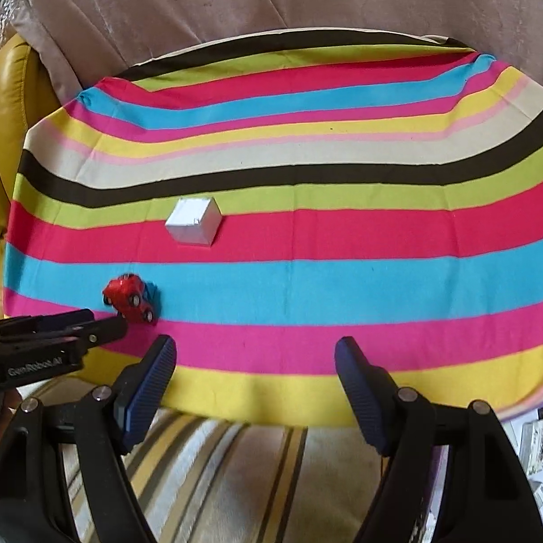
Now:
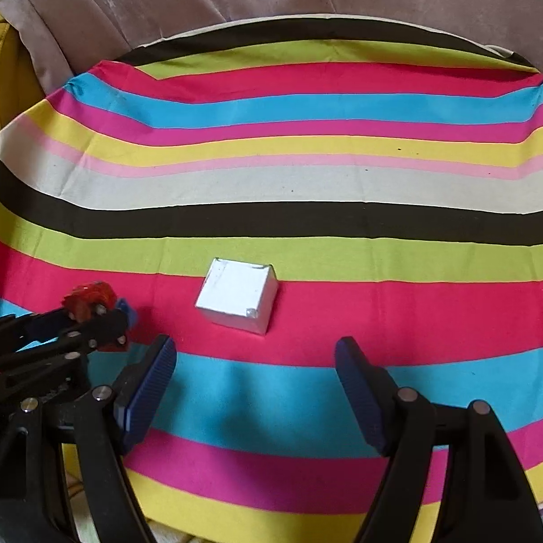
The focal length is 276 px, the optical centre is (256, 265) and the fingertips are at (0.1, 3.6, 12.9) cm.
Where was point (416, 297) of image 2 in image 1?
[323, 218]
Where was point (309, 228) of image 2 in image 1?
[250, 183]
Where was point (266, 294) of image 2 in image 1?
[211, 218]
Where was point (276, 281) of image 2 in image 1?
[220, 215]
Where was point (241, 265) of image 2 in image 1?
[195, 200]
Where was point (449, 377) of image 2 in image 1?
[348, 270]
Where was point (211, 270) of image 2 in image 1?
[176, 206]
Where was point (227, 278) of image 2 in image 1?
[185, 209]
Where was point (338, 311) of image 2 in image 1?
[262, 229]
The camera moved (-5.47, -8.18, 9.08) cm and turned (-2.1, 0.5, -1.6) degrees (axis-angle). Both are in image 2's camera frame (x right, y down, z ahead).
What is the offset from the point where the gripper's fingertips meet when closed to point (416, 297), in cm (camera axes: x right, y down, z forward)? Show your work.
Match in image 1: (323, 218)
Lens distortion: too large to triangulate
Estimated depth ≈ 18.6 cm
Right of the camera ≈ 12.4 cm
Down from the camera ≈ 2.5 cm
From the fingertips = (right, down, depth) − fingertips = (12.4, 2.5, 18.6) − (0.1, 3.6, 12.9) = (12.3, -1.1, 5.7) cm
Between the fingers? no
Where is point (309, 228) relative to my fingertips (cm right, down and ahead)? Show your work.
Match in image 1: (250, 183)
Lens distortion: small
With the camera's turn undone = (250, 183) rotated by (2.1, -0.5, 1.6) degrees = (250, 172)
Shift in x = 250 − 309 = -59 px
Pixels from centre = 250 − 256 = -6 px
Depth = (focal length × move right − pixels from centre × move ahead) / shift = (276 × (-5.47) − (-6) × 9.08) / (-59) = (-1509.72 − (-54.48)) / (-59) = -1455.24 / (-59) = 24.7 cm
Right of the camera ≈ 4.9 cm
Down from the camera ≈ -3.4 cm
From the fingertips = (right, down, depth) − fingertips = (4.9, -3.4, 24.7) − (0.1, 3.6, 12.9) = (4.8, -7.0, 11.8) cm
Between the fingers? no
